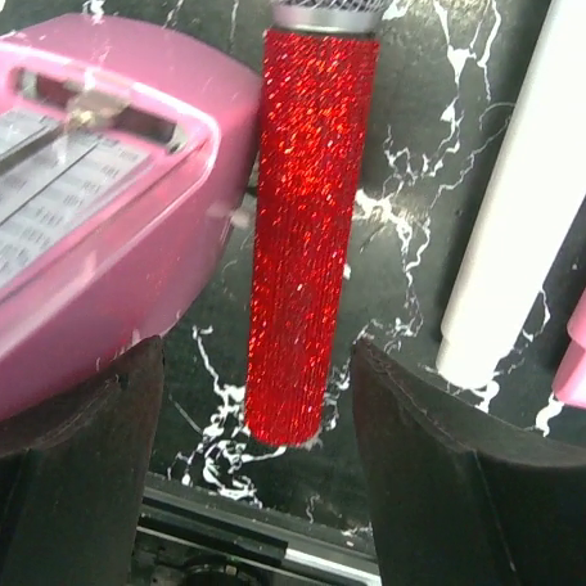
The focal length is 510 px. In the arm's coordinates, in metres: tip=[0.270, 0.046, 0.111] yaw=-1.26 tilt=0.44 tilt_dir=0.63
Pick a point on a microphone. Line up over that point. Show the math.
Microphone: at (320, 43)
Where the gripper would land: (275, 281)
Gap right in the picture ≈ 0.014 m
Gap up in the picture ≈ 0.082 m
Picture right, in the arm's axes = (cos(yaw), sin(yaw)) = (cos(-1.26), sin(-1.26)) = (0.306, -0.952)
Picture up, in the arm's axes = (-sin(yaw), cos(yaw)) = (0.952, 0.306)
Move = gap right × picture right + gap up × picture up = 0.014 × (0.306, -0.952) + 0.082 × (0.952, 0.306) = (0.082, 0.012) m
Target = tip + move = (0.270, 0.046) + (0.082, 0.012) = (0.352, 0.058) m
Length of the move = √(0.082² + 0.012²) = 0.083 m
Lined up before the move (within 0.02 m)? 0.083 ≥ 0.02, so no
